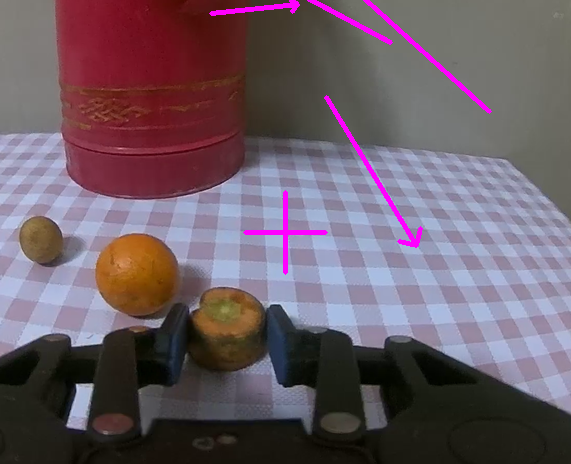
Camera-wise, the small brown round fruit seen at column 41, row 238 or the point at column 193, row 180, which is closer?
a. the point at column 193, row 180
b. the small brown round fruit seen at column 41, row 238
b.
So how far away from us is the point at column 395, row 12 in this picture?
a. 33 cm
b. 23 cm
a.
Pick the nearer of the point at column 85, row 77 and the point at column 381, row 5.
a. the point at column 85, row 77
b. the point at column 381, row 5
a.
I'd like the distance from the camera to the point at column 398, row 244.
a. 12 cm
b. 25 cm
b.
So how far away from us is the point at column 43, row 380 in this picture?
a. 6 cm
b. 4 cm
a.
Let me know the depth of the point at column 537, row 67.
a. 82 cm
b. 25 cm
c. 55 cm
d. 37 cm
d.
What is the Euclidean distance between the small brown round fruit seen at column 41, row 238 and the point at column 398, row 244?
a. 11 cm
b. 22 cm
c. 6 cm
b.
